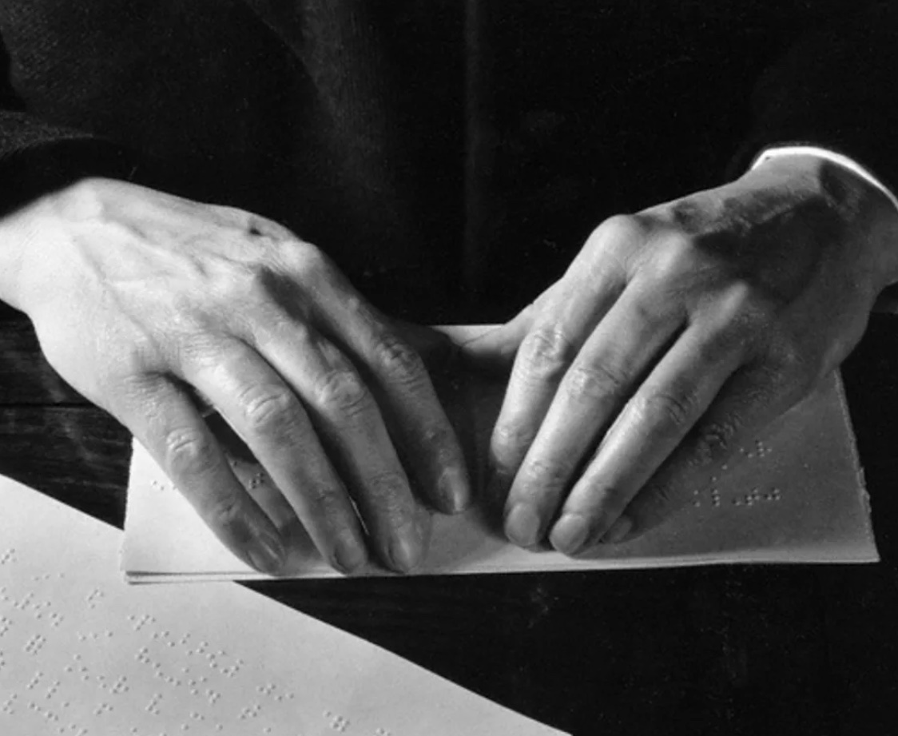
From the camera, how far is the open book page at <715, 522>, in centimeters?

Roughly 57.8 cm.

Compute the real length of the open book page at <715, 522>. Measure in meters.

close to 0.255 m

